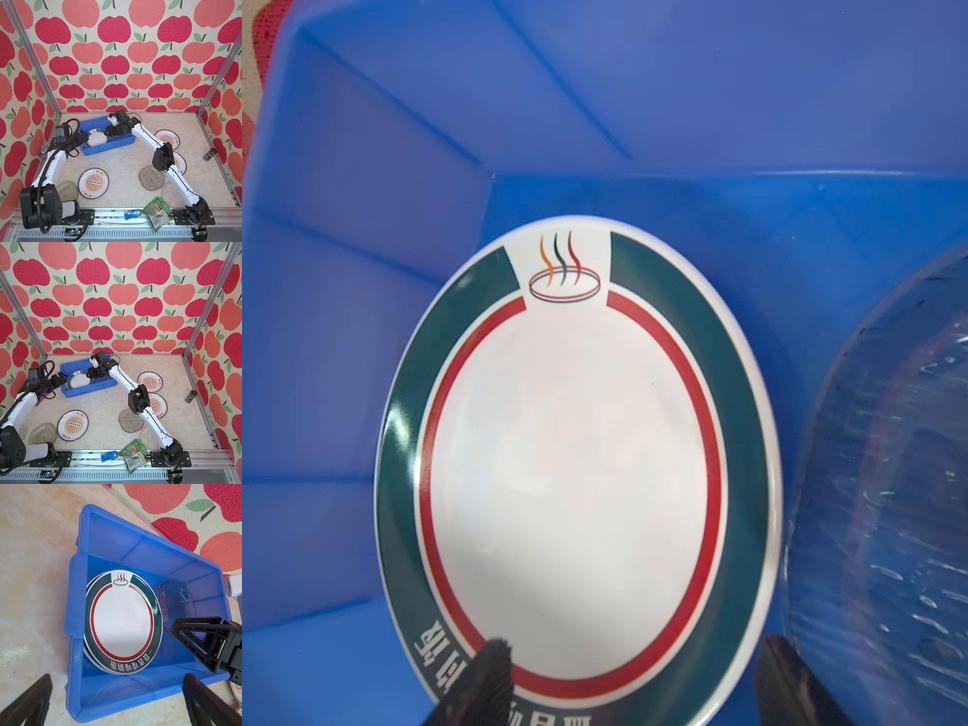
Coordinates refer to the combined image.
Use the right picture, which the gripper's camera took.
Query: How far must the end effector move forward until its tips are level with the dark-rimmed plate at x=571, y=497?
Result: 8.2 centimetres from the fingertips.
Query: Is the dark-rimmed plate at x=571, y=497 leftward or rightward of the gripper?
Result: Should be left.
